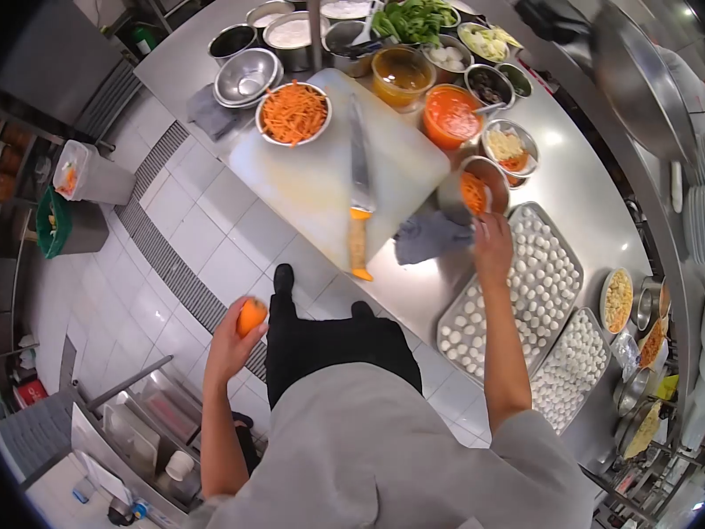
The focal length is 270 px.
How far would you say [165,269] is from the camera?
4.284 feet

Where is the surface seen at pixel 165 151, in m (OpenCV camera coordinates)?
(-1.185, -0.693, 1.288)

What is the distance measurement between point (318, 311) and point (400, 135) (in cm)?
100.9

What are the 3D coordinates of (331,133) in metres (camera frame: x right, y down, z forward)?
(-0.048, -0.279, 0.533)

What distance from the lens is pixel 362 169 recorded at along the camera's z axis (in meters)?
0.537

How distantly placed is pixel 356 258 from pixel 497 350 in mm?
313

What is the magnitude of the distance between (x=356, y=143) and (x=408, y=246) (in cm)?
24.5

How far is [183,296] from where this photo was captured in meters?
1.306

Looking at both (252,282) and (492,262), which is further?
(252,282)

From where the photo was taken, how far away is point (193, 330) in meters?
1.308

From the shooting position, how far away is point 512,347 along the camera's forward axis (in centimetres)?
39.7

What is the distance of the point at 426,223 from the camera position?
21.22 inches

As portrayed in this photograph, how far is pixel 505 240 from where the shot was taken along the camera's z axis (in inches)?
17.13

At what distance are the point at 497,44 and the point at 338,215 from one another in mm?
653

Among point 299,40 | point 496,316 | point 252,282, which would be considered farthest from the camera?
point 252,282

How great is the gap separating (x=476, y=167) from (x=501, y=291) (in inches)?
10.78

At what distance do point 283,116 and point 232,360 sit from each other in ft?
1.466

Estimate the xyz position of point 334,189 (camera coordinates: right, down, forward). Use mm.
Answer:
(-37, -153, 538)

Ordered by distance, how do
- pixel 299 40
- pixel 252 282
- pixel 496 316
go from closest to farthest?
pixel 496 316 < pixel 299 40 < pixel 252 282

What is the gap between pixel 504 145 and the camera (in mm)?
518

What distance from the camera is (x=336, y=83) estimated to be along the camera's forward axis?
52.9 centimetres

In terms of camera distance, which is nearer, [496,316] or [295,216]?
[496,316]

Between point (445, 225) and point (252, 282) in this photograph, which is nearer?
point (445, 225)
